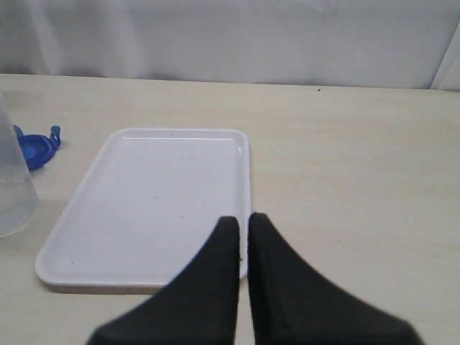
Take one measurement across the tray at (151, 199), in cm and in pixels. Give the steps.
Physical size ~ 19.9 cm
Opposite edges: (67, 206), (250, 209)
Size in pixels = sqrt((250 - 67)**2 + (209 - 206)**2) = 183 px
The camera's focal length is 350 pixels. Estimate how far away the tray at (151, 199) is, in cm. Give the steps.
Distance from the camera = focal length * physical size / size in pixels = 350 * 19.9 / 183 = 38.1 cm
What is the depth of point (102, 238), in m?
0.367
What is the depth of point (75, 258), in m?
0.347
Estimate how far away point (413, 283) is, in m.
0.324
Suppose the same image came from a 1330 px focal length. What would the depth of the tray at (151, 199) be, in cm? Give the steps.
Distance from the camera = focal length * physical size / size in pixels = 1330 * 19.9 / 183 = 144.6 cm
